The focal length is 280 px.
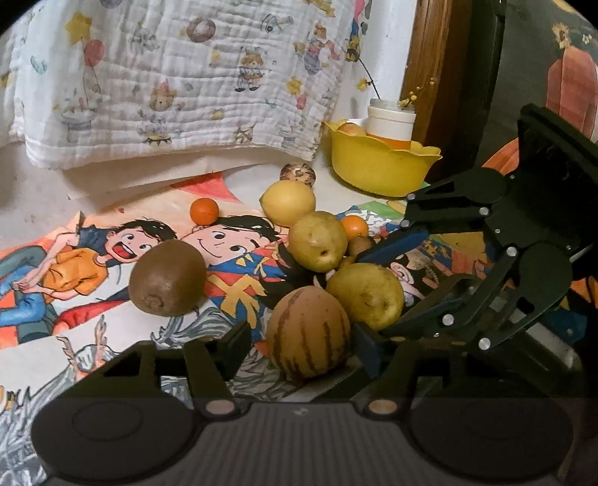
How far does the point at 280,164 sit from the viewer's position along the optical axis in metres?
0.450

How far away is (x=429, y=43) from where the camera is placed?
0.400 meters

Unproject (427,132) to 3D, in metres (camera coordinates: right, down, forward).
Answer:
(0.267, -0.268, 0.503)

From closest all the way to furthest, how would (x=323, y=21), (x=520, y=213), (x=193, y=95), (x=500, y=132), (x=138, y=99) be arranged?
(x=520, y=213), (x=138, y=99), (x=193, y=95), (x=323, y=21), (x=500, y=132)

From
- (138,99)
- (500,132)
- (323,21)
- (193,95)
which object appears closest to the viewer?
(138,99)

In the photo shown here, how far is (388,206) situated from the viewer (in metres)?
0.433

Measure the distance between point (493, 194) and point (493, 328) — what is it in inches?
4.05

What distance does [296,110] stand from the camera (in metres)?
0.371

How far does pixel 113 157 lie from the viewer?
20.4cm

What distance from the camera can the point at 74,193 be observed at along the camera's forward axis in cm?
20.4

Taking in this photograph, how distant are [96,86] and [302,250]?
0.782 feet

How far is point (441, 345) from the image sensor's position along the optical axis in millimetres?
96

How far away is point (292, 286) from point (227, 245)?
0.086 m

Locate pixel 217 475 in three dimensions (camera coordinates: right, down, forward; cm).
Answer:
(-1.4, 3.6, 3.4)

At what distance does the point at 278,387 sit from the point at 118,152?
246mm

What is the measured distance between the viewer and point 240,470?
3.6 centimetres

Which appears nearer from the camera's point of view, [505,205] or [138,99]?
[505,205]

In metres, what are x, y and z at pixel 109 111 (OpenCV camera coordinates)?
(-0.174, -0.133, 0.178)

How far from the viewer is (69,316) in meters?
0.156

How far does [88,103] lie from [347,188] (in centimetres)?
41.0

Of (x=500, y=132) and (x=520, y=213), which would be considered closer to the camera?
(x=520, y=213)

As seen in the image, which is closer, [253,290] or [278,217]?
[253,290]

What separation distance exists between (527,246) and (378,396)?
153 mm
